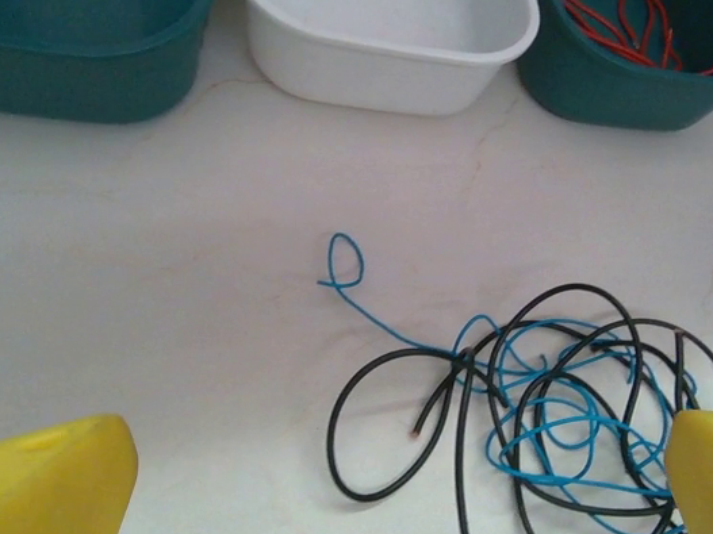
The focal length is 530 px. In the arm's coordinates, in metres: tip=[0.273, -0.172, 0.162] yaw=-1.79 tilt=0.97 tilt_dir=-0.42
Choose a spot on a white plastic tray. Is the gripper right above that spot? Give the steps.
White plastic tray: pixel (397, 14)
Where the gripper would land: (299, 489)
Gap right in the image ≈ 0.040 m
Gap up in the image ≈ 0.286 m
Image right, in the arm's axes = (cos(yaw), sin(yaw)) = (cos(-1.79), sin(-1.79)) = (-0.217, -0.976)
Image up, in the arm's axes = (-sin(yaw), cos(yaw)) = (0.976, -0.217)
Move = gap right × image right + gap up × image up = 0.040 × (-0.217, -0.976) + 0.286 × (0.976, -0.217) = (0.270, -0.101) m
Goal = tip + move = (0.273, -0.172) + (0.270, -0.101) = (0.543, -0.273) m
Length of the move = √(0.270² + (-0.101)²) = 0.288 m
Lined up (within 0.02 m)? 0.288 ≥ 0.02, so no
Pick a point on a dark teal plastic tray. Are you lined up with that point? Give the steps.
Dark teal plastic tray: pixel (81, 12)
Where the gripper would land: (299, 489)
Gap right in the image ≈ -0.138 m
Gap up in the image ≈ 0.235 m
Image right, in the arm's axes = (cos(yaw), sin(yaw)) = (cos(-1.79), sin(-1.79)) = (-0.217, -0.976)
Image up, in the arm's axes = (-sin(yaw), cos(yaw)) = (0.976, -0.217)
Move = gap right × image right + gap up × image up = -0.138 × (-0.217, -0.976) + 0.235 × (0.976, -0.217) = (0.259, 0.084) m
Goal = tip + move = (0.273, -0.172) + (0.259, 0.084) = (0.532, -0.088) m
Length of the move = √(0.259² + 0.084²) = 0.272 m
Lined up (within 0.02 m)? 0.272 ≥ 0.02, so no
